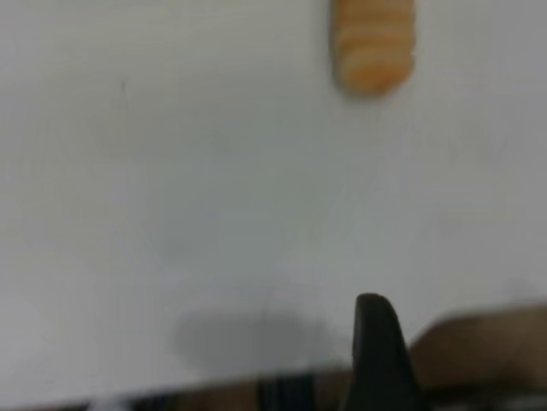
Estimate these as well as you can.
[request] What is the depth value of the point at 482,165? No need to be exact.
[reply] 16 inches
[request] Out of the point at 26,300 and the point at 248,26, which is closer in?
[reply] the point at 26,300
[request] For this image, determine the depth of the point at 524,90. No need to be exact.
[reply] 16 inches
[request] Camera distance of the point at 382,56? No need to be exact.
[reply] 15 inches
[request] Need depth of the point at 491,139 from the camera. No need to be exact.
[reply] 16 inches
[request] In this picture, how far from the camera is the point at 49,396? No need to be exact.
[reply] 14 inches
[request] dist the point at 26,300 to the point at 482,165? No need to be exact.
[reply] 14 inches
